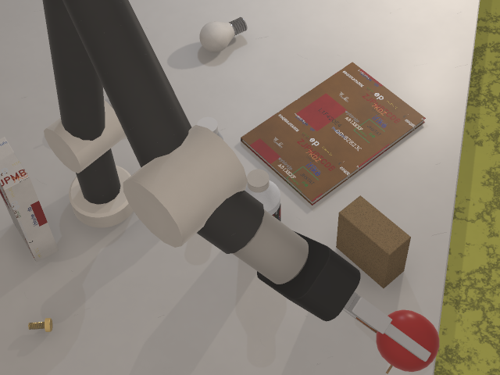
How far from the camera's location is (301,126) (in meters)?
1.392

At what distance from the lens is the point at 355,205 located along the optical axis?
120.3 centimetres

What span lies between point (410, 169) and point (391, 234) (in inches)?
8.04

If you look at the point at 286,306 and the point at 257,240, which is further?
the point at 286,306

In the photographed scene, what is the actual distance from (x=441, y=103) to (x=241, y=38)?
362 millimetres

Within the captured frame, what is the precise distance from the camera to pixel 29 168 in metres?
1.376

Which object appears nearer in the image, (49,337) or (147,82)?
(147,82)

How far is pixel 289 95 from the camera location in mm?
1446

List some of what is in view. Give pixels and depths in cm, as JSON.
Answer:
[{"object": "box", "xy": [372, 241], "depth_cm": 117.1}, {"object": "bolt", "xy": [42, 325], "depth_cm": 119.8}]

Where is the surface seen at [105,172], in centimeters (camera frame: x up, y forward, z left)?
(2.1, 123.7, 20.4)

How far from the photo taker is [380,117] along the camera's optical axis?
4.586ft

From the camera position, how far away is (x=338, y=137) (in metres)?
1.376

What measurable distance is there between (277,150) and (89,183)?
0.300 meters

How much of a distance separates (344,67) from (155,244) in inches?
17.63

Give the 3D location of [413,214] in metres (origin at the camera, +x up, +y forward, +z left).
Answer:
(-0.040, 1.299, -0.241)

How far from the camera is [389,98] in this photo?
142.1 cm

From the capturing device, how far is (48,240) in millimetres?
1252
